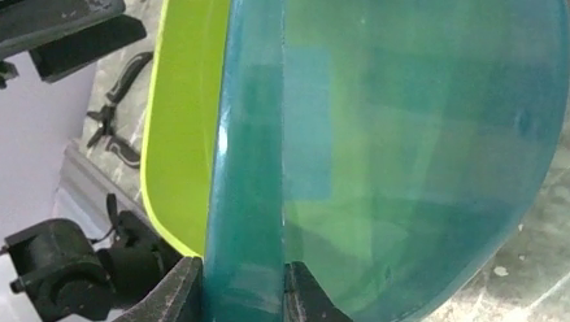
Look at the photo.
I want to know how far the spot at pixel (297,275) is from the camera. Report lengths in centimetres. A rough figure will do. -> 13 centimetres.
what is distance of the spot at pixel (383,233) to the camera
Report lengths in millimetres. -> 168 millimetres.
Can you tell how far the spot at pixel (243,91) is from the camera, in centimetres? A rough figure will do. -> 12 centimetres.
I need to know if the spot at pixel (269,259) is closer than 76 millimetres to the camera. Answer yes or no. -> No.
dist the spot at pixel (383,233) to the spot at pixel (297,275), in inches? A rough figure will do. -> 2 inches.
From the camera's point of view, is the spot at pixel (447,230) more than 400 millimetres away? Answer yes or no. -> No.
